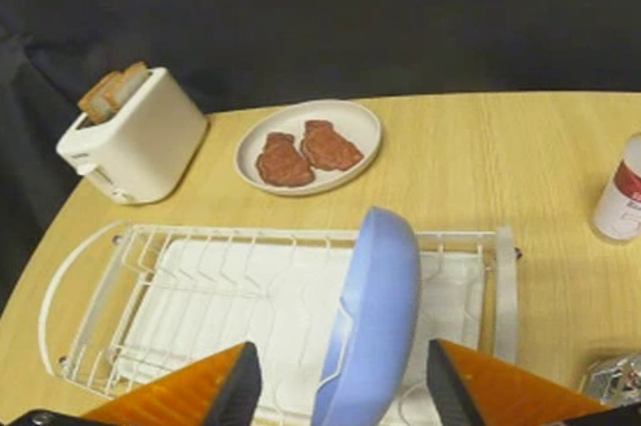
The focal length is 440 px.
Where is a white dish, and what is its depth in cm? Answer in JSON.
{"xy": [349, 115], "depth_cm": 55.4}
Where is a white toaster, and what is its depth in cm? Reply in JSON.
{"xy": [128, 150], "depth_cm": 47.1}
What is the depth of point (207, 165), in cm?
58.2
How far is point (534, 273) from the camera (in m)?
0.356
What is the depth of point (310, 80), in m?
0.670
